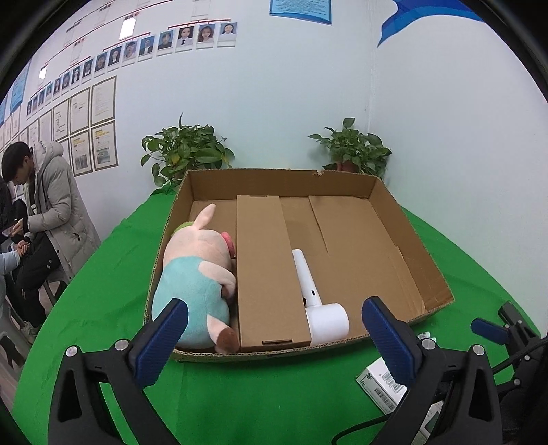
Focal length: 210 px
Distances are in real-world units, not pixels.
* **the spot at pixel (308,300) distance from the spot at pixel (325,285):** 7.0 centimetres.
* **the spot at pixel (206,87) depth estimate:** 94.7 centimetres.
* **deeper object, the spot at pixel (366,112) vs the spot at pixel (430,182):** The spot at pixel (366,112).
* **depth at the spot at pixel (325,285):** 34.1 centimetres.
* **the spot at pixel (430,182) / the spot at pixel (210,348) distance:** 97.9 centimetres.
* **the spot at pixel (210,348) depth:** 20.4 centimetres.
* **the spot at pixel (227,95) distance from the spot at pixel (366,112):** 87.2 centimetres.
